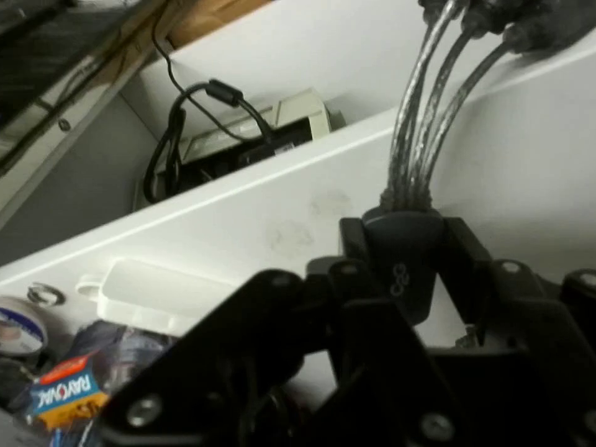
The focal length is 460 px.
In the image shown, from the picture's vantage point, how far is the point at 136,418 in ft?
0.254

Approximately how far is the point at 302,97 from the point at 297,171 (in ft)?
1.002

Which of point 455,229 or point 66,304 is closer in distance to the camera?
point 455,229

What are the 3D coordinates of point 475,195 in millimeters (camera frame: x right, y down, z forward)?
(78, -12, 196)

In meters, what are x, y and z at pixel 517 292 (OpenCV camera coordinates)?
(0.054, 0.017, 0.110)

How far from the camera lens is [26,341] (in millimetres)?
262

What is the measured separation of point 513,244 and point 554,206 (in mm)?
26

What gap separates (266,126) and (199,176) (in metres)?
0.092

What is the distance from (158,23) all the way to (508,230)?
48.6 centimetres

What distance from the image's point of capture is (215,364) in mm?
90

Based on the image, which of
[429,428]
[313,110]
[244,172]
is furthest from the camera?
[313,110]

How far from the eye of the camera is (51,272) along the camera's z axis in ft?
0.788

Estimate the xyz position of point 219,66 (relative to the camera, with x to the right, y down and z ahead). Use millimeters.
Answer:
(-85, -172, 504)

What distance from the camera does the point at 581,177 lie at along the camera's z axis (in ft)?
0.612

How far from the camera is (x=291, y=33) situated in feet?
1.557

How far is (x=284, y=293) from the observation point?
113 millimetres

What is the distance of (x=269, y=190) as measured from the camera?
20.2cm

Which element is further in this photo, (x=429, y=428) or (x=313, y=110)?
(x=313, y=110)

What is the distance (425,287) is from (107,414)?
12.0cm

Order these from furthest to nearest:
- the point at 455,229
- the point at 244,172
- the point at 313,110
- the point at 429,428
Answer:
the point at 313,110, the point at 244,172, the point at 455,229, the point at 429,428

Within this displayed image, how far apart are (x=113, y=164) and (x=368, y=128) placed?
35.1 cm

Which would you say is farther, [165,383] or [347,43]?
[347,43]

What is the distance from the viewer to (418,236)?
0.524 feet
